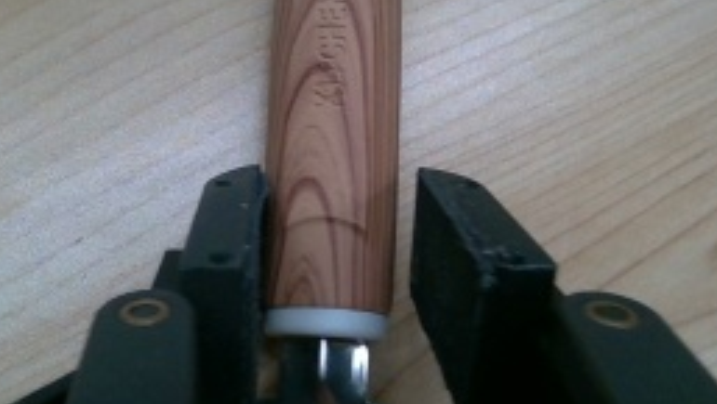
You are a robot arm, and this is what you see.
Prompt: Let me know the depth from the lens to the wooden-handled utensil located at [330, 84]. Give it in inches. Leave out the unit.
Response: 3.7

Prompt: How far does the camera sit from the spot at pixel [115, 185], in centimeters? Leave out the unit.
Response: 10.8

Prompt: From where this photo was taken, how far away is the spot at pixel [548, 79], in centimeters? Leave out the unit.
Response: 13.3

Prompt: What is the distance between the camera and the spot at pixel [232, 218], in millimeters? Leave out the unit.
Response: 81

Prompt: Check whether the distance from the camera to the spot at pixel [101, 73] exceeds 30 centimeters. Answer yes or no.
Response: No

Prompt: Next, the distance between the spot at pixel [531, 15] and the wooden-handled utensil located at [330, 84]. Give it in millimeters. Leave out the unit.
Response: 63

